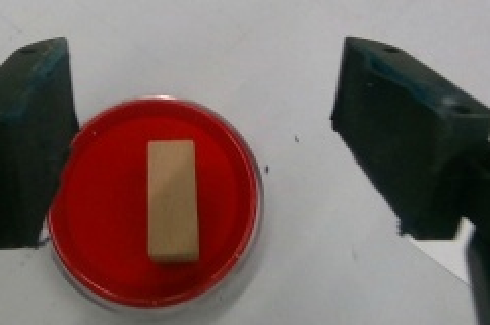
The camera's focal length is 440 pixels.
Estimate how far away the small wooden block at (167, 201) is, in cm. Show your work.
True size ≈ 1.5 cm
Opposite edges: (147, 201), (196, 201)
Apparent size = 196 - 147 = 49 px
Depth = focal length × true size / apparent size = 440 × 1.5 / 49 = 13.5 cm
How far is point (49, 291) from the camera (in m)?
0.16
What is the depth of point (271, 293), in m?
0.15
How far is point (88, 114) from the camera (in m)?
0.19
